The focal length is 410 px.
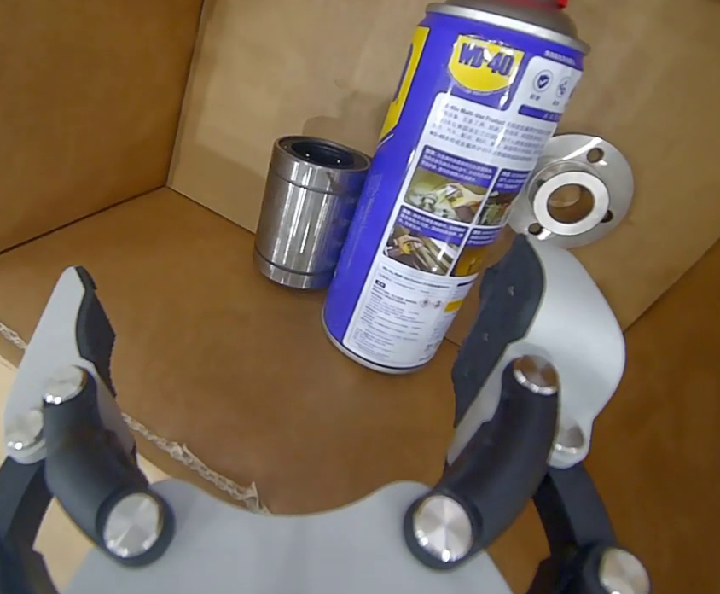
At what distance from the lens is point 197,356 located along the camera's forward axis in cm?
17.6

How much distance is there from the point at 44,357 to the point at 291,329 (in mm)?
136

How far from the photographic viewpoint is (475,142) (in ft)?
0.47

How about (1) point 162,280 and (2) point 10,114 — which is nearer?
(2) point 10,114

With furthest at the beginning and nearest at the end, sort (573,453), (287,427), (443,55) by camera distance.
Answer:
(287,427) > (443,55) > (573,453)

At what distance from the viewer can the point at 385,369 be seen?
20.8cm

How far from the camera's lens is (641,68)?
0.555ft

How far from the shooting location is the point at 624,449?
190 mm

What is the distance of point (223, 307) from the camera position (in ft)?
0.67

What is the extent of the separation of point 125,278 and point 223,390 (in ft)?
0.25

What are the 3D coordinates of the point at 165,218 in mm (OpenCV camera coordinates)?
(-121, -48, 236)

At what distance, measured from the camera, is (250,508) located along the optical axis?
143mm

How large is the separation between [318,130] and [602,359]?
0.18m

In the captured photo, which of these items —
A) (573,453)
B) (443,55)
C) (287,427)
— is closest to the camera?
(573,453)

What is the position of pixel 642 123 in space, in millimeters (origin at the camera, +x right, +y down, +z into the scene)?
(125, -76, 180)

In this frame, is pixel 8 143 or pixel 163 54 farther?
pixel 163 54

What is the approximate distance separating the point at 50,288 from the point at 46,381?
11.5 cm

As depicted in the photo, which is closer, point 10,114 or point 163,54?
point 10,114

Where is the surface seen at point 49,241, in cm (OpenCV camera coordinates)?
(-15.6, -2.6, 18.3)

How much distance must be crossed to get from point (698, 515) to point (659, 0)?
0.19 metres

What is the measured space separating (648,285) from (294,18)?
225 mm

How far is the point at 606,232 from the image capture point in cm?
20.3

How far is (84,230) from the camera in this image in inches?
7.82
